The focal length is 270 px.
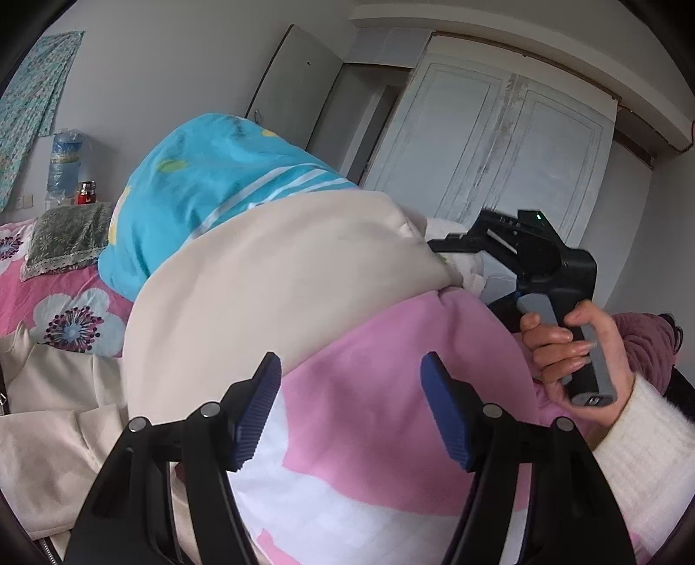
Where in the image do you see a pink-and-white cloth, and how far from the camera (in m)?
(369,435), 0.113 m

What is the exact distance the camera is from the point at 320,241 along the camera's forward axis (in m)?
0.180

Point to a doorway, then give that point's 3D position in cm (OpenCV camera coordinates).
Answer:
(361, 122), at (9.2, -126.8, 174.2)

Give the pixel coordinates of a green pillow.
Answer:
[65,244]

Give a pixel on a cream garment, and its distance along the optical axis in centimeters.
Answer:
(261, 283), 16.8 centimeters

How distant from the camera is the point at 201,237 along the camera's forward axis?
18.6cm

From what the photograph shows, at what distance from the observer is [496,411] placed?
64 mm

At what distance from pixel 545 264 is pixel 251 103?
188.1 centimetres

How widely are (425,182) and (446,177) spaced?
133 mm

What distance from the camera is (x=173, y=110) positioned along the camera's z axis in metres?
1.052

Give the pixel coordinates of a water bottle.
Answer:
(65, 161)

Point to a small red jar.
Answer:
(86, 194)

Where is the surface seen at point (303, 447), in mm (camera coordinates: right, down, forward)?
(-22, 76, 110)

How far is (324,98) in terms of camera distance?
1686 millimetres

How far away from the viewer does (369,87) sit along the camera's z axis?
1.618 metres

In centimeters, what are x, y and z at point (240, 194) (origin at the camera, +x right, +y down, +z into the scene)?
(-10.1, -8.8, 22.3)

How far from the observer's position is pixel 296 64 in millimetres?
1353

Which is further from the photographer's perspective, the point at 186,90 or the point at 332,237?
the point at 186,90

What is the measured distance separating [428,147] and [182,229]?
151.2 cm

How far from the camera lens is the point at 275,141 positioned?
33.3 cm

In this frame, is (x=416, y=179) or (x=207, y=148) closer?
(x=207, y=148)

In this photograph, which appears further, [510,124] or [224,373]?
[510,124]

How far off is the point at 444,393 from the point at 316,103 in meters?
2.185
